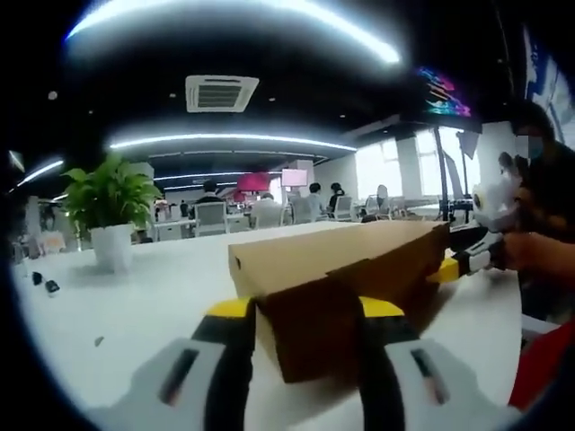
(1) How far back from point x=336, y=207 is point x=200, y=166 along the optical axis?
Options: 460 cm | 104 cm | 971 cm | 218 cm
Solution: 104 cm
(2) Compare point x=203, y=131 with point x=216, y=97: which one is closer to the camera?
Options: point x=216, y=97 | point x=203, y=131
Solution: point x=216, y=97
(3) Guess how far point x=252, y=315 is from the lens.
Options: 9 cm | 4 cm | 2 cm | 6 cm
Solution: 9 cm
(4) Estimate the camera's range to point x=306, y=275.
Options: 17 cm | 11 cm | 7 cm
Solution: 11 cm
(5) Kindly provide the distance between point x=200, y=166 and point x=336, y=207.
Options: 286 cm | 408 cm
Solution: 408 cm
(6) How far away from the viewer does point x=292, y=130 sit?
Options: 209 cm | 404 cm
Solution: 404 cm
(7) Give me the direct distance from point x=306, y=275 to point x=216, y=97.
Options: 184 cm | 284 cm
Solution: 284 cm
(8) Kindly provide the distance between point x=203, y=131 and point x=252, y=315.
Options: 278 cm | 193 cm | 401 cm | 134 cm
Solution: 401 cm
